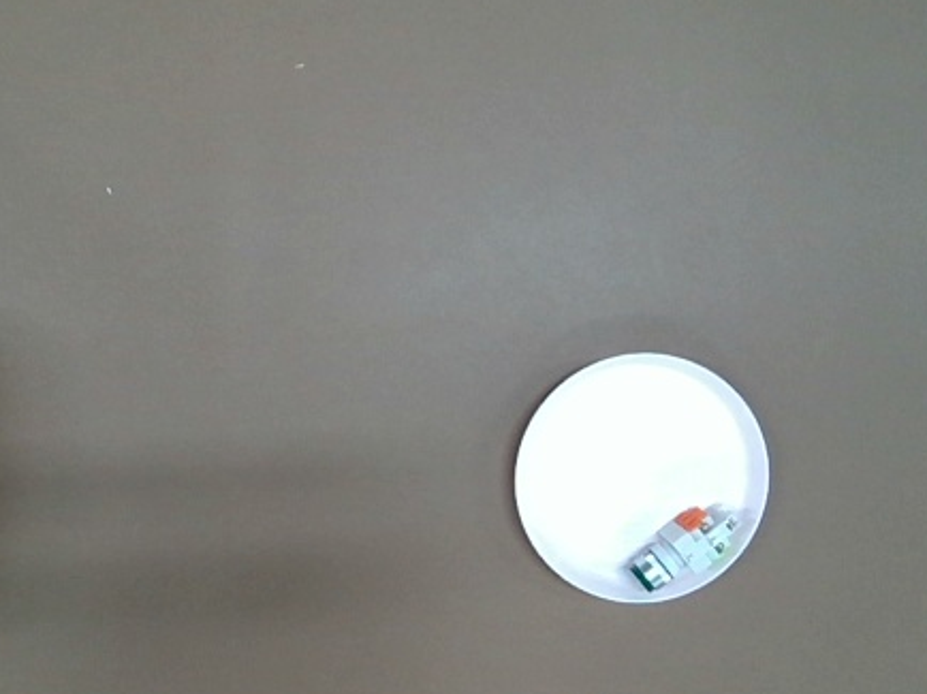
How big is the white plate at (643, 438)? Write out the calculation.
Actual size ≈ 18.5 cm
Edges: (515, 478), (767, 478)
Apparent size = 767 - 515 = 252 px
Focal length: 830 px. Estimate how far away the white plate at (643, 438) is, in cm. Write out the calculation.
Distance from the camera = focal length · actual size / apparent size = 830 · 18.5 / 252 = 60.9 cm
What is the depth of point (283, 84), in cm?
59.7
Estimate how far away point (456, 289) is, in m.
0.609
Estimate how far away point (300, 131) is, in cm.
60.0
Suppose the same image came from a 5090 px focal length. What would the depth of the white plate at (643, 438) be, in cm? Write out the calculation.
Distance from the camera = focal length · actual size / apparent size = 5090 · 18.5 / 252 = 373.7 cm
